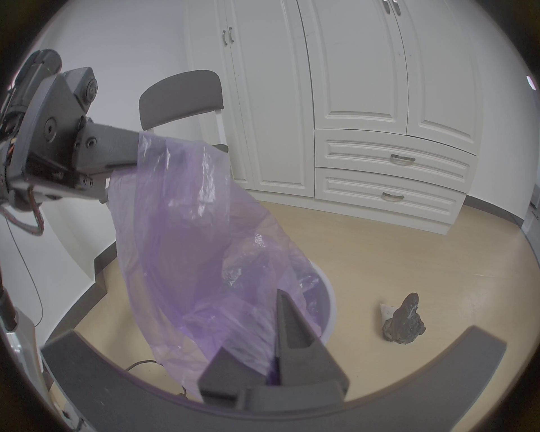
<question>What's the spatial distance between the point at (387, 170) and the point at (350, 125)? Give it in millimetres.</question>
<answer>251</answer>
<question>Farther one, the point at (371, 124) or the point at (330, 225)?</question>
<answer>point at (330, 225)</answer>
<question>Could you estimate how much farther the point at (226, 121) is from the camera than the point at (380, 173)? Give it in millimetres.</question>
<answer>234</answer>
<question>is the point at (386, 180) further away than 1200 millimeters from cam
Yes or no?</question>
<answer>No</answer>
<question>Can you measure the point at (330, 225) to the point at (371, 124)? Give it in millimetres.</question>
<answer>503</answer>
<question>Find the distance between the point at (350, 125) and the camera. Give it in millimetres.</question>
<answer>505</answer>
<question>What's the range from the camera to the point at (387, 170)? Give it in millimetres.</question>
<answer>516</answer>
